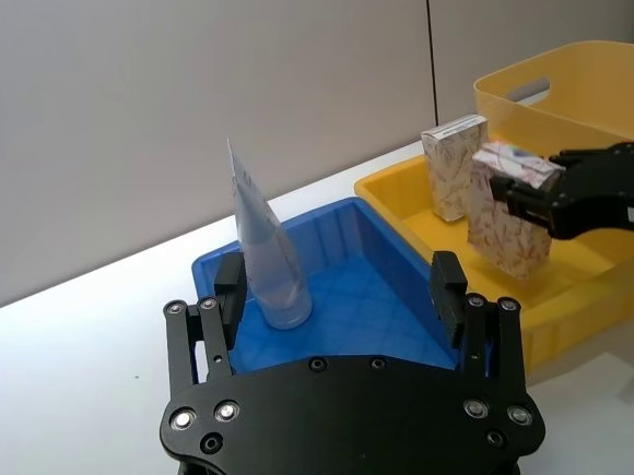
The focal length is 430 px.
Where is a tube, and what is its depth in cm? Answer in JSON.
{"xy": [267, 260], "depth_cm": 35.2}
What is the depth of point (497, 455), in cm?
9.3
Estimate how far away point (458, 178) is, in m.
0.46
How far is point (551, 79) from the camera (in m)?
0.56
